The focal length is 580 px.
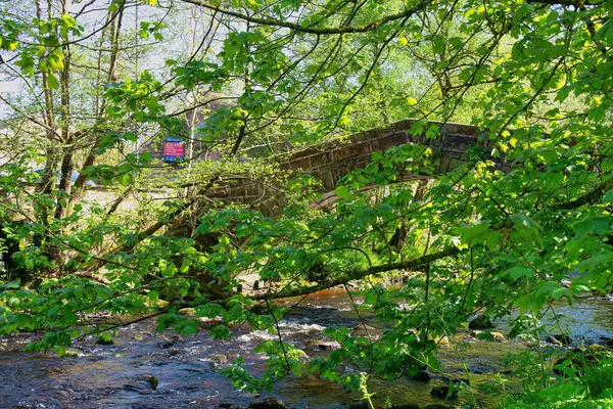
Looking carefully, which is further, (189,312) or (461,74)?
(189,312)

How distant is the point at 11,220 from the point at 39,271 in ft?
6.85

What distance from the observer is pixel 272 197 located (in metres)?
10.3

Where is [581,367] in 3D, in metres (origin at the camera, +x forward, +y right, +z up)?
(5.52, 2.62, -1.55)

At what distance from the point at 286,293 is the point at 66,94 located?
7.23m

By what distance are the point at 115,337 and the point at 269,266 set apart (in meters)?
6.31

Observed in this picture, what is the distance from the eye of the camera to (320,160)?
11.9 m

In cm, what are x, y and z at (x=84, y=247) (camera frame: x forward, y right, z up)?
(459, -176, -34)

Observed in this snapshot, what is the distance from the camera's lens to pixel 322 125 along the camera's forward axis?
160 inches

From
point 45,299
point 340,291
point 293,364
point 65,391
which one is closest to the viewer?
point 45,299

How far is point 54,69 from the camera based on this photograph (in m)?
3.02

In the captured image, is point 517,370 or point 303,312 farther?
point 303,312

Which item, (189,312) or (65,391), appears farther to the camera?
(189,312)

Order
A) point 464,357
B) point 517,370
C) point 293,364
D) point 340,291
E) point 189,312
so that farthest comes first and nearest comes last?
point 340,291, point 189,312, point 464,357, point 517,370, point 293,364

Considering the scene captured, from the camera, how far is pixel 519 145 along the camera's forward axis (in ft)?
14.5

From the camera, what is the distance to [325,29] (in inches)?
127

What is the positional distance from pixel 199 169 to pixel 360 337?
18.5ft

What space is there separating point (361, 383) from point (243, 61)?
2086 millimetres

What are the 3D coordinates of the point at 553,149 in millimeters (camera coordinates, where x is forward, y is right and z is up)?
(3713, 1578, 350)

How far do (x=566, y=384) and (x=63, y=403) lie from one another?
4962 mm

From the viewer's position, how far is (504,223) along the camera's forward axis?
2.76m

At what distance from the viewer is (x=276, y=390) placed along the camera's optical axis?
6691 mm

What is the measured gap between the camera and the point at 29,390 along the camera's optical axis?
6449 mm
